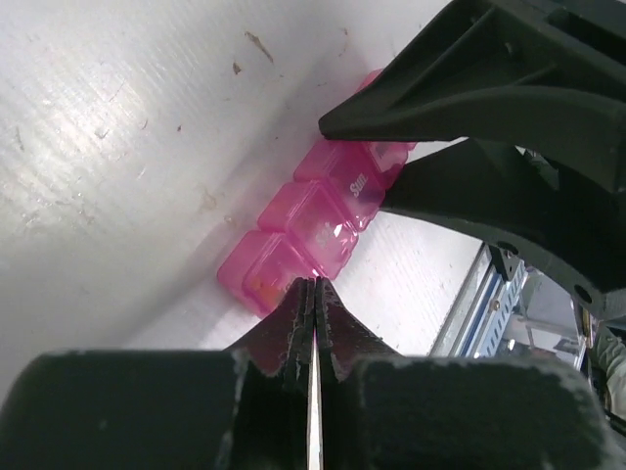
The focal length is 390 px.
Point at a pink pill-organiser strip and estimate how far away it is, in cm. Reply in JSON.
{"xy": [314, 219], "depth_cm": 15.6}
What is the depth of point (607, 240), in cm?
13.0
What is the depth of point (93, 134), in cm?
11.6
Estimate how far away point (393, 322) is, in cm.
24.6
